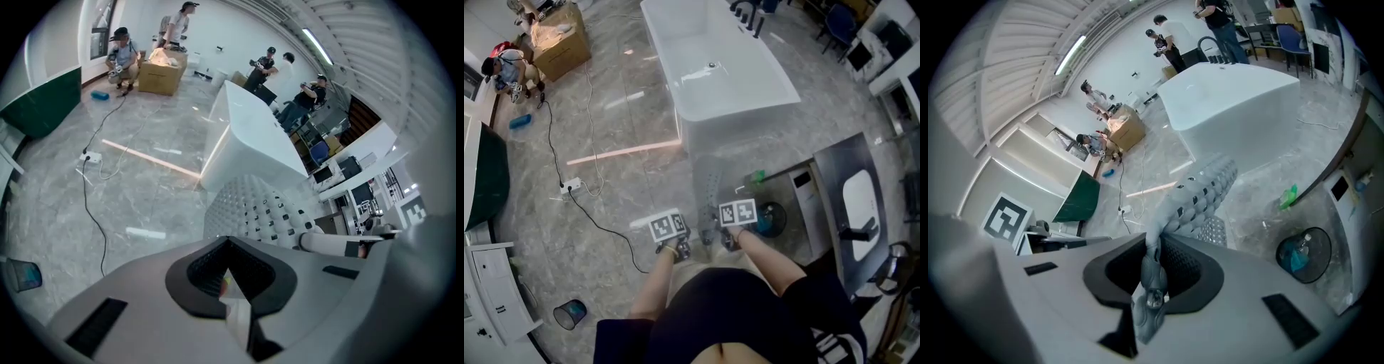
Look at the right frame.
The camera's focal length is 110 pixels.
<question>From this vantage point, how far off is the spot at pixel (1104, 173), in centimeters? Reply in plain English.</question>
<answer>Relative to the camera, the spot at pixel (1104, 173) sits at a depth of 241.8 cm.</answer>
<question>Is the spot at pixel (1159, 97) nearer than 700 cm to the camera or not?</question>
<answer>Yep.</answer>
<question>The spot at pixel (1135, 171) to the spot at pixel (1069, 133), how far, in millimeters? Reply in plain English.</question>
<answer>The spot at pixel (1135, 171) and the spot at pixel (1069, 133) sit about 3005 mm from each other.</answer>
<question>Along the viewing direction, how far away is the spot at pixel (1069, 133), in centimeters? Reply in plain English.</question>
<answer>The spot at pixel (1069, 133) has a depth from the camera of 271.1 cm.</answer>
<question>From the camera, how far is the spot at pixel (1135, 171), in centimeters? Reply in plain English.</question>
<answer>Measured from the camera, the spot at pixel (1135, 171) is 162.1 cm away.</answer>
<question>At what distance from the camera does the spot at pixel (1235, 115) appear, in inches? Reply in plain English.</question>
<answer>The spot at pixel (1235, 115) has a depth from the camera of 13.7 in.</answer>
